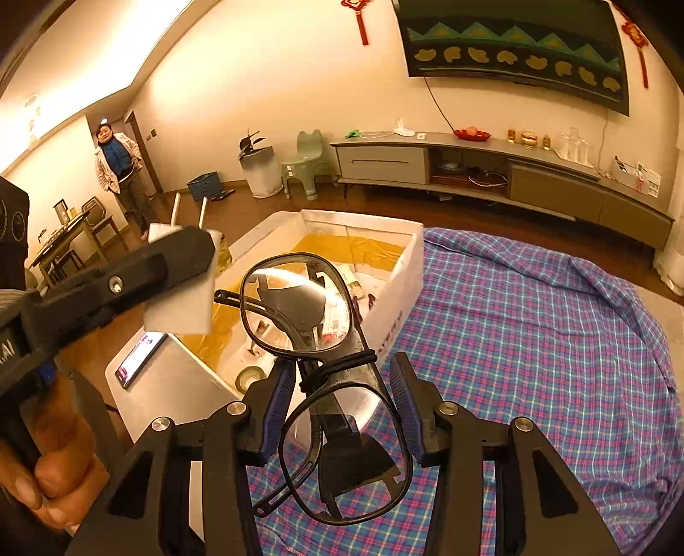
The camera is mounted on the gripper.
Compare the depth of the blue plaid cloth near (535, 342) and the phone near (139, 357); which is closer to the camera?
the blue plaid cloth

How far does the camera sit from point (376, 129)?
5.4 feet

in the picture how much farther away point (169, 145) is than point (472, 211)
5.1 feet

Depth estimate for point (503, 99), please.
3.4 feet

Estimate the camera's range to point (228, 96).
6.4 feet

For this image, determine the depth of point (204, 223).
7.5 feet

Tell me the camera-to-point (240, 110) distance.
6.7 feet

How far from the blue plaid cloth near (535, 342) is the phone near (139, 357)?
2.3 feet

